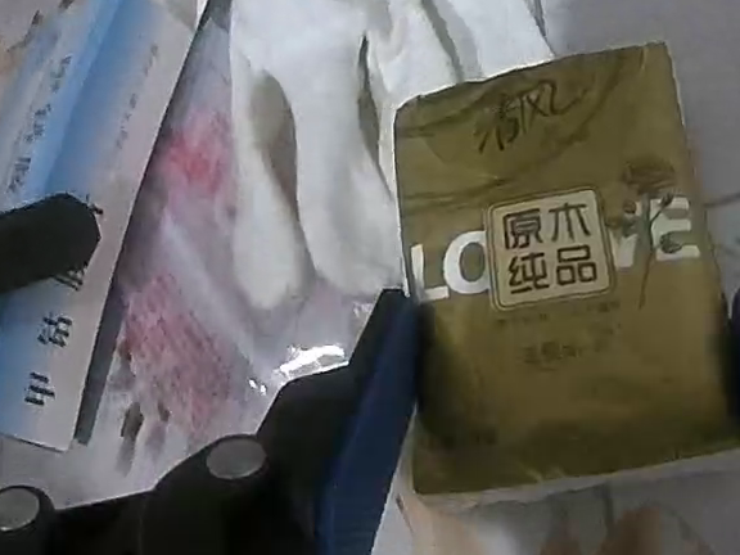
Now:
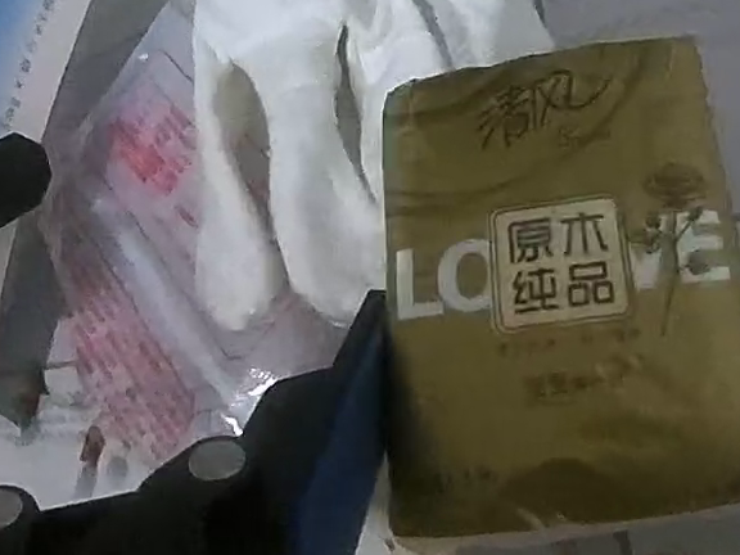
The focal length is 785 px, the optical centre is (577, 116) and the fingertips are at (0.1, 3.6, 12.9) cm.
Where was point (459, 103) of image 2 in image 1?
[458, 114]
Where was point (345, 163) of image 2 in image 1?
[365, 159]
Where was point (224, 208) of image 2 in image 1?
[258, 202]
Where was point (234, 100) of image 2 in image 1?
[268, 106]
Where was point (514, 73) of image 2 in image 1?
[506, 85]
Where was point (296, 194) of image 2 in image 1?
[321, 190]
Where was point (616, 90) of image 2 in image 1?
[594, 95]
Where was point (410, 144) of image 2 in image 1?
[417, 151]
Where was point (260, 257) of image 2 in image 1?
[290, 244]
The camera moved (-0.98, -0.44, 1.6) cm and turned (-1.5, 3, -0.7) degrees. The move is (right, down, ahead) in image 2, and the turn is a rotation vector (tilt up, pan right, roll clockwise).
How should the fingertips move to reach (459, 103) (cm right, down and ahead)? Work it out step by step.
In image 1: (458, 114)
Lens distortion: small
With the camera's turn undone = (458, 114) rotated by (1.5, -3, 0.7) degrees = (416, 92)
Shift in x = 416 - 459 = -43 px
Pixels from centre = 416 - 577 = -161 px
Depth = (focal length × move right - pixels from centre × move ahead) / shift = (785 × (-0.98) - (-161) × 1.6) / (-43) = (-769.3 - (-257.6)) / (-43) = -511.7 / (-43) = 11.9 cm
Right of the camera = (x - centre x) × depth / focal length = (459 - 577) × 11.9 / 785 = -1.8 cm
Down from the camera = (y - centre y) × depth / focal length = (103 - 116) × 11.9 / 785 = -0.2 cm
From the fingertips = (right, down, depth) - fingertips = (-1.8, -0.2, 11.9) - (0.1, 3.6, 12.9) = (-1.9, -3.8, -1.0) cm
Between the fingers? no
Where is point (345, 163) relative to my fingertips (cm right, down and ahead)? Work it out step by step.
In image 1: (365, 159)
Lens distortion: small
With the camera's turn undone = (365, 159) rotated by (1.5, -3, 0.7) degrees = (320, 136)
Shift in y = 136 - 163 = -27 px
Pixels from centre = 136 - 116 = 20 px
Depth = (focal length × move down - pixels from centre × move ahead) / shift = (785 × (-0.44) - 20 × 1.6) / (-27) = (-345.4 - 32) / (-27) = -377.4 / (-27) = 14.0 cm
Right of the camera ≈ -4.3 cm
Down from the camera ≈ 0.9 cm
From the fingertips = (right, down, depth) - fingertips = (-4.3, 0.9, 14.0) - (0.1, 3.6, 12.9) = (-4.4, -2.7, 1.1) cm
Between the fingers? no
